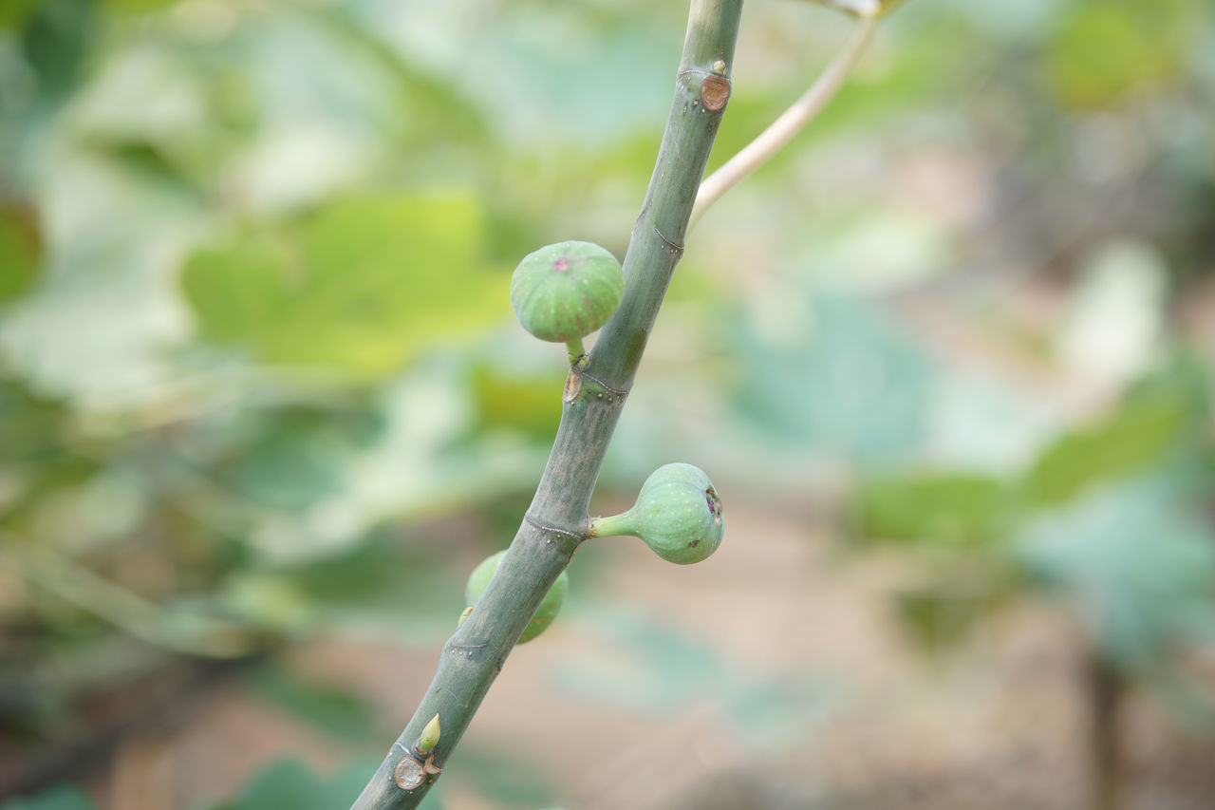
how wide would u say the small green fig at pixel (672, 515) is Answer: 2.3 centimeters
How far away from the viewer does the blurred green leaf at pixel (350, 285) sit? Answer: 59.2 centimeters
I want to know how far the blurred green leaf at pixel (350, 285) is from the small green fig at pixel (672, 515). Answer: 32.4 centimeters
